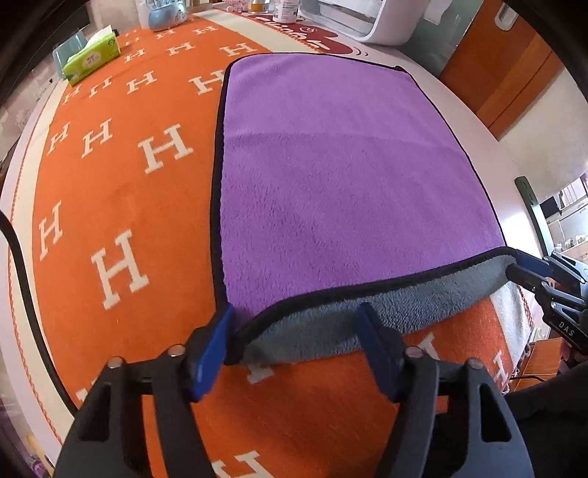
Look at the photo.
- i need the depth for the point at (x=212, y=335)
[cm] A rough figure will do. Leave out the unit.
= 9
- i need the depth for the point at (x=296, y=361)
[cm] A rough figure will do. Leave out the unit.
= 12
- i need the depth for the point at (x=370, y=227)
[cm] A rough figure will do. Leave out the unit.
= 15
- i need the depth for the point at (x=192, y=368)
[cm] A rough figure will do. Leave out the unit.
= 7
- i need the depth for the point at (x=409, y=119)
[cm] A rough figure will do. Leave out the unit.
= 21
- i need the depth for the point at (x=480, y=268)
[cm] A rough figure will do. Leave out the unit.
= 14
